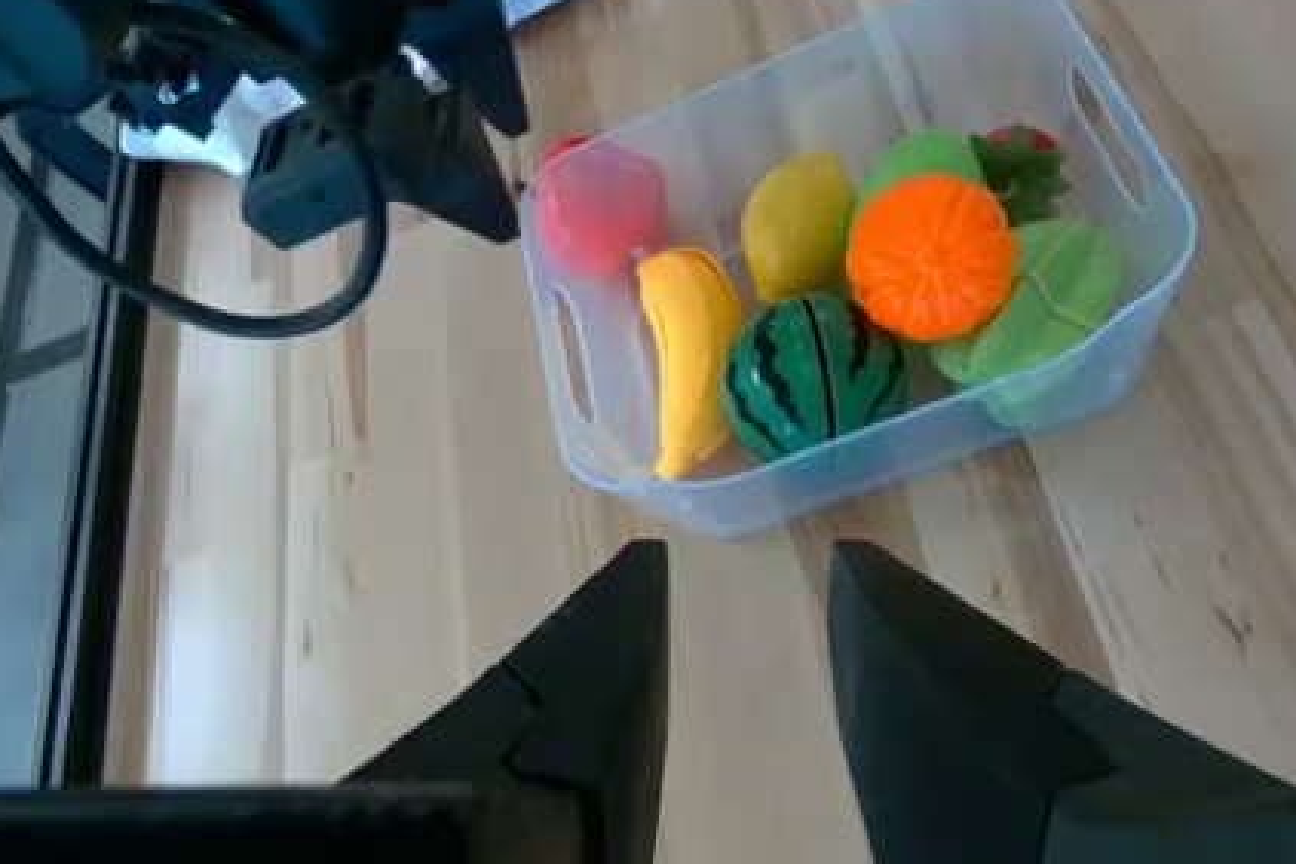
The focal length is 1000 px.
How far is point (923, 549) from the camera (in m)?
0.340
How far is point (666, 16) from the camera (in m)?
0.498
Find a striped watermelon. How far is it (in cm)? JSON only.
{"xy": [813, 384], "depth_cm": 32.5}
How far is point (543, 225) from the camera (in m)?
0.395
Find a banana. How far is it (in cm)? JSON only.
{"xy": [690, 304], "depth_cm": 35.9}
